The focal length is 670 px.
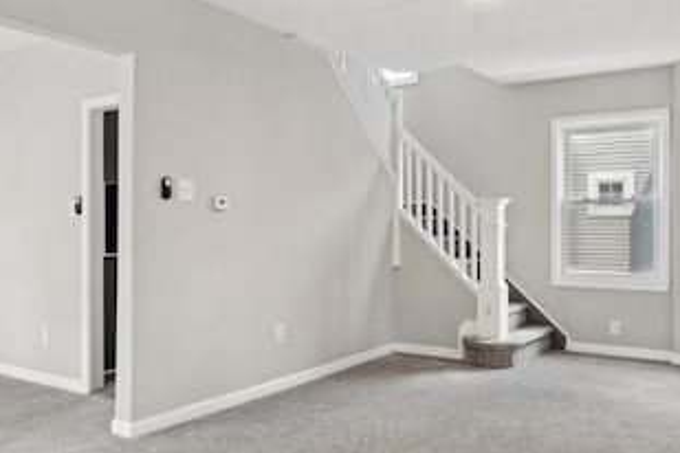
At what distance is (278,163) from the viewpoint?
16.1 feet

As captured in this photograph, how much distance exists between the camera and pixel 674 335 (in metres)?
5.95

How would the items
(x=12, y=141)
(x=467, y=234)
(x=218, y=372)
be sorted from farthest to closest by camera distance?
1. (x=467, y=234)
2. (x=12, y=141)
3. (x=218, y=372)

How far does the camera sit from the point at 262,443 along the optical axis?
366cm

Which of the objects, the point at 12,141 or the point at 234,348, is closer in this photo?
the point at 234,348

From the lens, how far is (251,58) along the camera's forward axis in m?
4.68

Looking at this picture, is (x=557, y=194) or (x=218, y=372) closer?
(x=218, y=372)

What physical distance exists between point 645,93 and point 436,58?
1.99 m

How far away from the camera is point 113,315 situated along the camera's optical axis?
515 centimetres

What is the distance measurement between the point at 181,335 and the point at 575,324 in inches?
160

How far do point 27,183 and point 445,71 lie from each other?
4.36 meters

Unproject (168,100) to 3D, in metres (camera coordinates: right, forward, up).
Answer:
(-1.03, 3.99, 0.75)

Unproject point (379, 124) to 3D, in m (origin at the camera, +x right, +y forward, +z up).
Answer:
(0.37, 6.38, 0.96)

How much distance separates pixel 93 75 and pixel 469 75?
156 inches

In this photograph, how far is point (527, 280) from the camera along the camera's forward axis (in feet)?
22.2

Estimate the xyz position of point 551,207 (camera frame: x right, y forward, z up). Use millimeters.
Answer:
(2055, 6651, 177)

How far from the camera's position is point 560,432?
3923 mm

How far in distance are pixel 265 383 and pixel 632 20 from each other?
3595 millimetres

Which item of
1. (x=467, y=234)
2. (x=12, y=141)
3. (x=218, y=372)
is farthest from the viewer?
(x=467, y=234)

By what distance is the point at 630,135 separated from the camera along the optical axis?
6.37 m

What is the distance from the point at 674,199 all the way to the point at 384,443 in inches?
150

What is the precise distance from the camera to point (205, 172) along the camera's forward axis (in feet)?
13.9

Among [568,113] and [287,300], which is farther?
[568,113]
